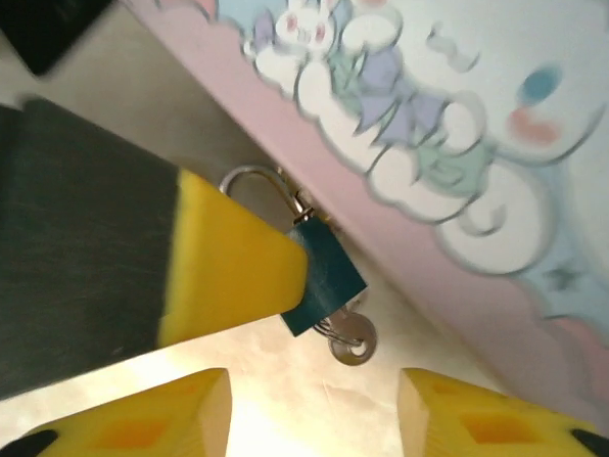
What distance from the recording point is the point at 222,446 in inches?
3.45

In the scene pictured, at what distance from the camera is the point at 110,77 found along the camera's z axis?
18.0 centimetres

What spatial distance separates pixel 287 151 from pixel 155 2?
0.156 ft

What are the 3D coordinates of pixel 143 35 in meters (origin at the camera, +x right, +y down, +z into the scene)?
(-0.071, -0.085, 0.179)

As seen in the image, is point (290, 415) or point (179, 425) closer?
point (179, 425)

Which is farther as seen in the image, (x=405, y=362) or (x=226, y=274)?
(x=405, y=362)

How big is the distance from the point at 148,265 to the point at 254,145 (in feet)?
0.34

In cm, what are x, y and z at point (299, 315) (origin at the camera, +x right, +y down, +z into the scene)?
(-0.1, 2.5, 11.6)

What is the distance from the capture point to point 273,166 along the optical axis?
0.536 ft

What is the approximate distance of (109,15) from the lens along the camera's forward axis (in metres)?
0.18

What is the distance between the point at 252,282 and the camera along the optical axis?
0.09 m

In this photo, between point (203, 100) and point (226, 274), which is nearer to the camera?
point (226, 274)

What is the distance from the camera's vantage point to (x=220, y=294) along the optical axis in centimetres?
8.1

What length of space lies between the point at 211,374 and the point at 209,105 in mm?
121

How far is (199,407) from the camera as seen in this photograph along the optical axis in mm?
73

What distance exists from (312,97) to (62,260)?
0.181 ft

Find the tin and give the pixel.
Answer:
(476, 109)

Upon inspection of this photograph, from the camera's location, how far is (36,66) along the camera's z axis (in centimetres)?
11.9
